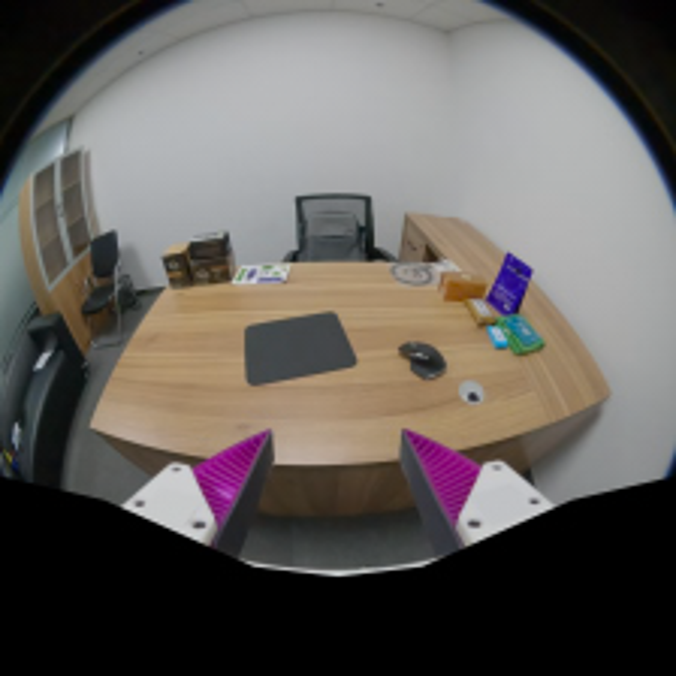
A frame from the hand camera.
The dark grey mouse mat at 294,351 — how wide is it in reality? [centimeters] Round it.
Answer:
26cm
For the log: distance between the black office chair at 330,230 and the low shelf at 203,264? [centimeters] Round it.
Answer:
70cm
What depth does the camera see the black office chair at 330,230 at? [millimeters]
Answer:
1278mm
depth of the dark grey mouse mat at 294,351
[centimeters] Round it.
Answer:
63cm
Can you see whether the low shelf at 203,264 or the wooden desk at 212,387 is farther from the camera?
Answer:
The low shelf
